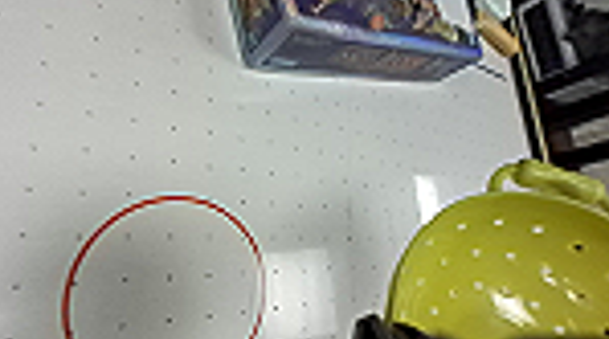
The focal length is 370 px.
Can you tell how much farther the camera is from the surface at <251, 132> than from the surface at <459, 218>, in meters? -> 0.124
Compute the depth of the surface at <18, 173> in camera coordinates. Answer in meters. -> 0.209
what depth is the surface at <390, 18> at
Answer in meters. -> 0.331
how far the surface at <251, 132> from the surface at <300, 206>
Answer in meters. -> 0.072
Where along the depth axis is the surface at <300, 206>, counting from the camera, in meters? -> 0.308
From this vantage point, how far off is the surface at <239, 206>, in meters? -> 0.276
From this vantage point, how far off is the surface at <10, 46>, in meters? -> 0.223
